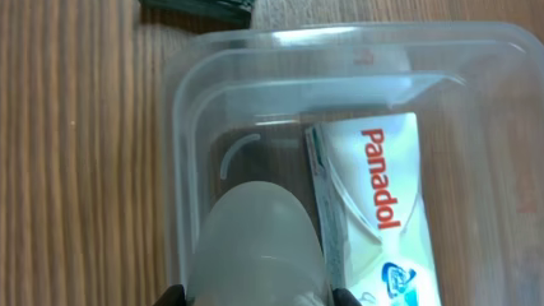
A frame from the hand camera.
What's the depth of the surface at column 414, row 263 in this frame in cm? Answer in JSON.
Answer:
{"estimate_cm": 19.5}
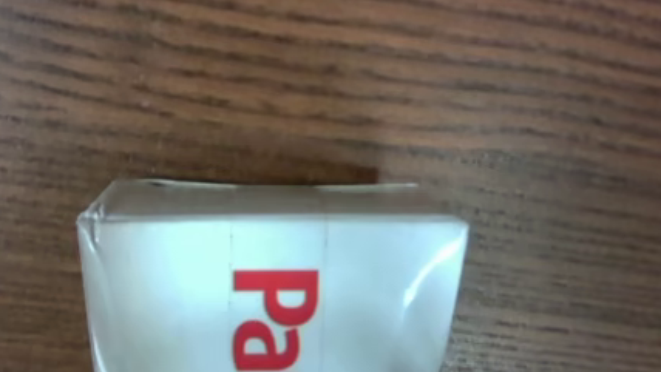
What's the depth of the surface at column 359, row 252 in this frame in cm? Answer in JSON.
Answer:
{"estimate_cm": 6.6}
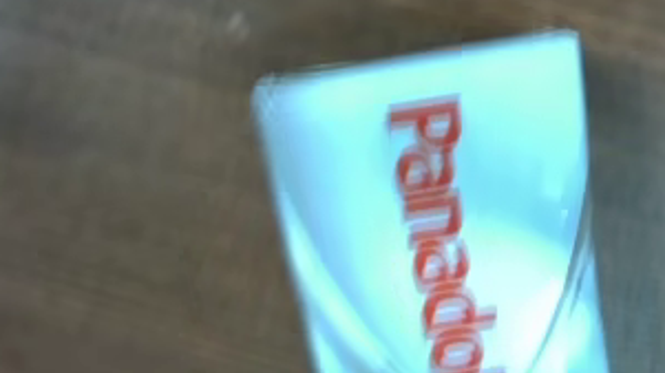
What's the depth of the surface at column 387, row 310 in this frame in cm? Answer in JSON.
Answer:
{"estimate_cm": 11.3}
